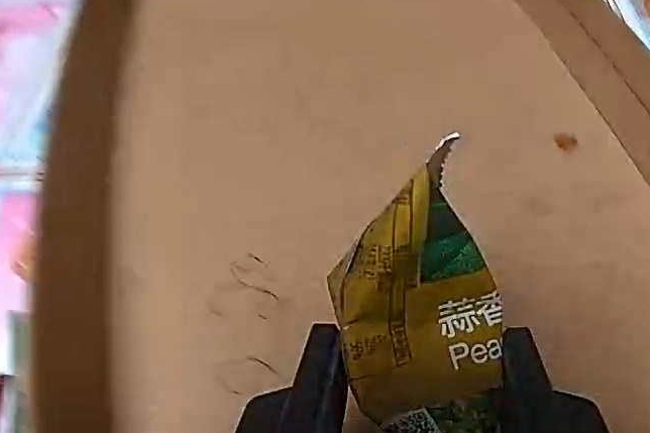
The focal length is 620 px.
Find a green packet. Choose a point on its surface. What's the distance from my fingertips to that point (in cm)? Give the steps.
Where the fingertips would meet: at (419, 354), depth ≈ 12.9 cm
Green packet: at (415, 295), depth ≈ 11.0 cm
Forward = object depth − fingertip depth = 11.0 − 12.9 = -1.9 cm
Right of the fingertips ≈ -0.1 cm
Down from the fingertips ≈ -1.7 cm
Total distance = √(forward² + right² + down²) = √((-1.9)² + (-0.1)² + (-1.7)²) = 2.6 cm
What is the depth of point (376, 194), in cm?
20.4
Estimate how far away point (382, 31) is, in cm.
26.5
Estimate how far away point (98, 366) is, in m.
0.147
